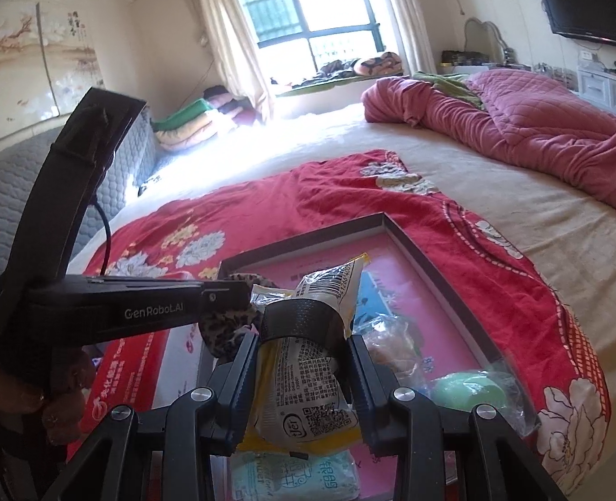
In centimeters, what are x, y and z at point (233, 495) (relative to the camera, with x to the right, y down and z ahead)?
(-4.4, 14.4, 11.1)

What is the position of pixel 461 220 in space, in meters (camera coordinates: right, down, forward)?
(0.190, -0.039, 0.305)

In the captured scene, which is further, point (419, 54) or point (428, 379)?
point (419, 54)

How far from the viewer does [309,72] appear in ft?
9.767

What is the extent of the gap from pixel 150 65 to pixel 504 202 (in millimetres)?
3182

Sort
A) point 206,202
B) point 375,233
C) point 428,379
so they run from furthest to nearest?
1. point 206,202
2. point 375,233
3. point 428,379

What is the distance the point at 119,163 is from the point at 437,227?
1.533 m

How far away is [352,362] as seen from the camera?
3.67 inches

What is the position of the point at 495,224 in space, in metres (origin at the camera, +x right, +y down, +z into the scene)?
(0.250, -0.040, 0.308)

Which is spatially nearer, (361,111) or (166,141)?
(361,111)

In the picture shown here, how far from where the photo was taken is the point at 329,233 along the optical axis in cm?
35.0

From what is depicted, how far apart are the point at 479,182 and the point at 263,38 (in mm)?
3497

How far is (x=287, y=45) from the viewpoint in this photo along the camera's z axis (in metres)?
2.769

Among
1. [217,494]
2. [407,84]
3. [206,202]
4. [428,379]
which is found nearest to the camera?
[217,494]

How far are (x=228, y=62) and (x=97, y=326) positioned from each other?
9.295ft

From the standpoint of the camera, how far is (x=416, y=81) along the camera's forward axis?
782 millimetres

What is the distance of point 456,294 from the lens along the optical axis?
7.99 inches

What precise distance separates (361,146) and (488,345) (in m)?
0.713

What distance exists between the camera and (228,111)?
2106 millimetres

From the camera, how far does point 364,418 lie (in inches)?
2.80

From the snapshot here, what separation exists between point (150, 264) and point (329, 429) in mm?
528

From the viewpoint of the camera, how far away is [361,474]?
0.433ft

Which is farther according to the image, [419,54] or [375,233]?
[419,54]
